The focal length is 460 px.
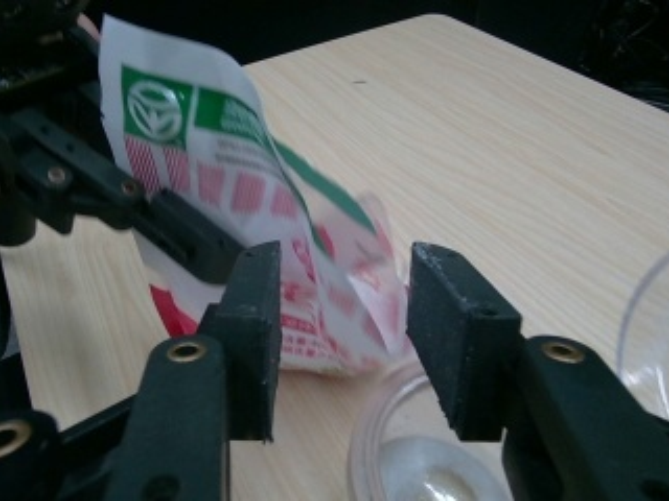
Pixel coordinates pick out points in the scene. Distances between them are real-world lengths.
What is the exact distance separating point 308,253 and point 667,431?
10.7 cm

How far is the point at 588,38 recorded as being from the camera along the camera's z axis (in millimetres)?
1545

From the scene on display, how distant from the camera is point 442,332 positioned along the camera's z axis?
0.287 feet

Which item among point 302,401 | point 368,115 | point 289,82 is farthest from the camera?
point 289,82

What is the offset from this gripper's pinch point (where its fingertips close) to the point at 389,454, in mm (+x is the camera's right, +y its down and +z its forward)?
(17, 60, 41)

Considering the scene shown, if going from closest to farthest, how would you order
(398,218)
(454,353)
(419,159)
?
(454,353)
(398,218)
(419,159)

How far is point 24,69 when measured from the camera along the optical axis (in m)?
0.144

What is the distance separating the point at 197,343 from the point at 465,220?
0.312 metres

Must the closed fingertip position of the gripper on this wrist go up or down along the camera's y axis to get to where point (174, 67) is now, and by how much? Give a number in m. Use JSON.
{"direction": "up", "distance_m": 0.058}

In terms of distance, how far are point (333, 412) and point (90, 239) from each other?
226 mm

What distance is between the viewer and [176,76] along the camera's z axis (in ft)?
0.400

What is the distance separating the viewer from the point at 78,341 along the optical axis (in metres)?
0.275

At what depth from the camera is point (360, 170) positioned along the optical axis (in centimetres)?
39.6

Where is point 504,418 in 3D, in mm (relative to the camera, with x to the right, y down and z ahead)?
(29, 29, 79)

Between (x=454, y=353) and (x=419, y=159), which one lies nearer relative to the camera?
(x=454, y=353)

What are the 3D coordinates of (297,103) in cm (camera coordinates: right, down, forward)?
(-3.9, -15.4, 47.1)

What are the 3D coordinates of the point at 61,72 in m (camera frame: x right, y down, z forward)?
(-0.097, -0.063, 0.154)

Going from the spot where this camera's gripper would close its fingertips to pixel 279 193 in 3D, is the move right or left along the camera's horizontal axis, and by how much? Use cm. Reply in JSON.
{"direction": "left", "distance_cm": 1.9}

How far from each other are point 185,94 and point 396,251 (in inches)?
8.97

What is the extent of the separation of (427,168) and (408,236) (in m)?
0.087

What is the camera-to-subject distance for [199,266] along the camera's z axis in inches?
6.12

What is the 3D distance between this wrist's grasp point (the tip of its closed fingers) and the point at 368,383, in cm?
16.4

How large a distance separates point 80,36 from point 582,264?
1.076 feet

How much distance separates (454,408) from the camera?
8.2cm

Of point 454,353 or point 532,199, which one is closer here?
point 454,353

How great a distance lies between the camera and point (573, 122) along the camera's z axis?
455 mm

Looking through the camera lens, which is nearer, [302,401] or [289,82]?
[302,401]
